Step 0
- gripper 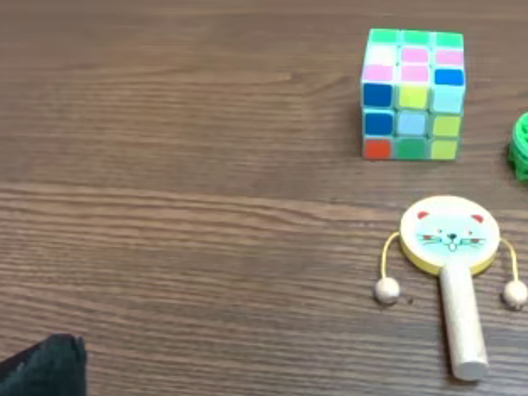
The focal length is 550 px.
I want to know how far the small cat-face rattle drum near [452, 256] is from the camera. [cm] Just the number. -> 25.8
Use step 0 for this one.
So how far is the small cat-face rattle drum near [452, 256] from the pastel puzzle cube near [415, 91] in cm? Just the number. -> 9.0
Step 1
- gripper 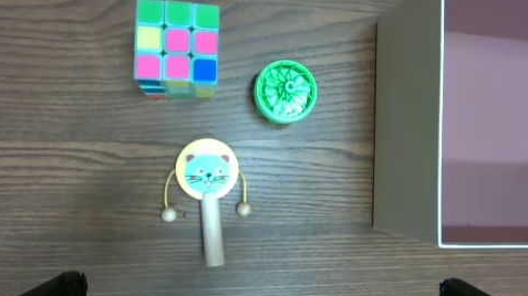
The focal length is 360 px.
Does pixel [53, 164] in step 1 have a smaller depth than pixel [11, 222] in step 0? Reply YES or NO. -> YES.
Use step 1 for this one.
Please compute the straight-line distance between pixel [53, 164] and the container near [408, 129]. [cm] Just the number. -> 27.8
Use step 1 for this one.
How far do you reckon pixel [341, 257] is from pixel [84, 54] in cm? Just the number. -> 27.7
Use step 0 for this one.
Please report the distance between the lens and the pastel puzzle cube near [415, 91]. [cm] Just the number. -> 28.5
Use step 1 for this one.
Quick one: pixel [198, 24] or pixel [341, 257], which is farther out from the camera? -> pixel [341, 257]
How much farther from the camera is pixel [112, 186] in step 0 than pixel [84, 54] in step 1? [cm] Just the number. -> 4.9
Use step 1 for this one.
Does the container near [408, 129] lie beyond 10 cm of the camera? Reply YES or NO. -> YES.
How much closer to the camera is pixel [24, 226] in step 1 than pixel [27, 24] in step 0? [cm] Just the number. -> 21.6
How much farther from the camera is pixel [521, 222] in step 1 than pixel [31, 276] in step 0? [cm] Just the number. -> 5.0
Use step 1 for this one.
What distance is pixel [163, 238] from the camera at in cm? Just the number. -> 29.2
